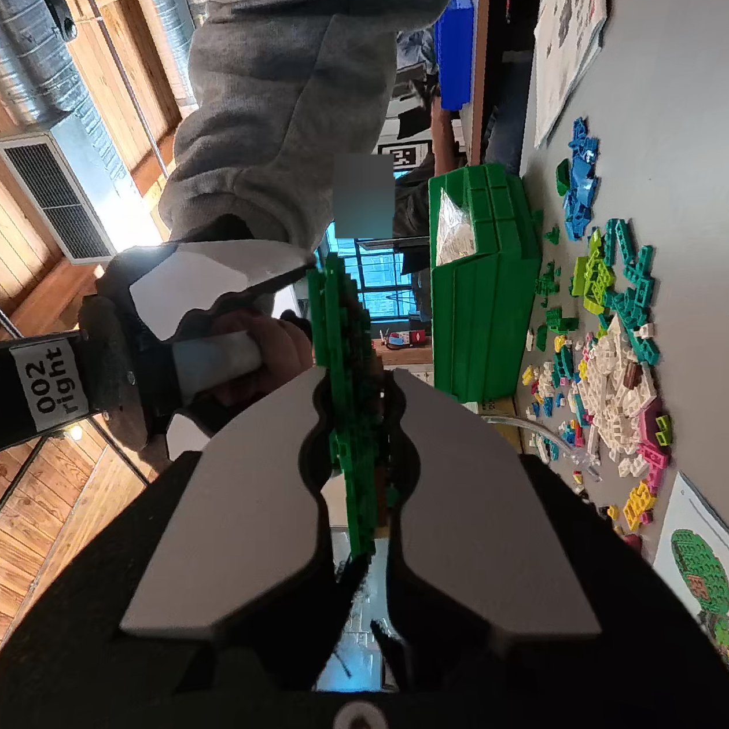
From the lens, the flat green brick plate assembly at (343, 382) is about 0.12 m away.
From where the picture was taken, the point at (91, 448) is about 3.50 m away.
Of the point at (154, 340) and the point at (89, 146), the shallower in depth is the point at (154, 340).
